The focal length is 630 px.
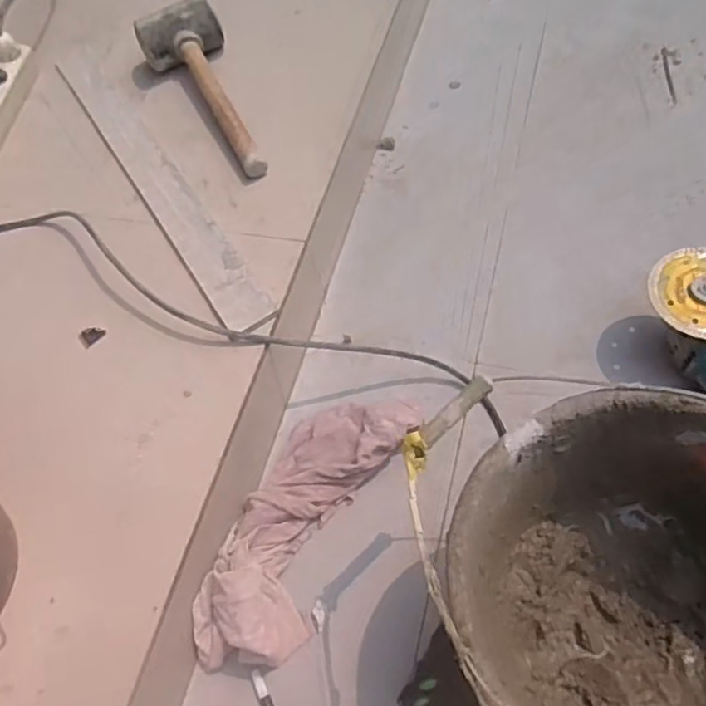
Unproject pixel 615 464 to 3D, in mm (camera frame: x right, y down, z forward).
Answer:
(200, 85, 478)

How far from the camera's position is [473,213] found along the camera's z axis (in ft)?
2.582

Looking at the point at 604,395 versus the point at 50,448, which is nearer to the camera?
the point at 604,395

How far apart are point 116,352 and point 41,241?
0.654 feet

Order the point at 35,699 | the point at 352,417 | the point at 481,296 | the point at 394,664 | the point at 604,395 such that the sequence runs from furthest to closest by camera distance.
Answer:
the point at 481,296, the point at 352,417, the point at 394,664, the point at 35,699, the point at 604,395

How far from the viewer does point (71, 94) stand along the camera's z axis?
85.3 cm

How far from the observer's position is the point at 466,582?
1.307ft

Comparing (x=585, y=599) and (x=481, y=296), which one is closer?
(x=585, y=599)

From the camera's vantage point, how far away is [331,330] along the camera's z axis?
72.4cm

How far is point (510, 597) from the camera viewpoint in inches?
19.40

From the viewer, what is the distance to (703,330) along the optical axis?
57.4 centimetres

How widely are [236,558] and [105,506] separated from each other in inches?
4.90

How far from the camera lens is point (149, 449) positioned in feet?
1.894

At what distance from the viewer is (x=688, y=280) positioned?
1.962 ft

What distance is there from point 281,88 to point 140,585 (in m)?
0.650

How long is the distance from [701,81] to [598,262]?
1.035 feet

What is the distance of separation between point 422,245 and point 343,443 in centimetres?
28.6

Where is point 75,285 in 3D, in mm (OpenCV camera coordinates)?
(-301, -73, 682)

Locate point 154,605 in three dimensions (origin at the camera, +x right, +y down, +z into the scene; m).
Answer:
(-0.160, 0.204, 0.507)

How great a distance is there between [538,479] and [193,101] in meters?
0.632

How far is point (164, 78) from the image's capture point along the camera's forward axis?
2.751 feet

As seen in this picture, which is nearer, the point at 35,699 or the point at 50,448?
the point at 35,699

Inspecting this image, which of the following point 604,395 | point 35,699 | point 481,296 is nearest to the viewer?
point 604,395
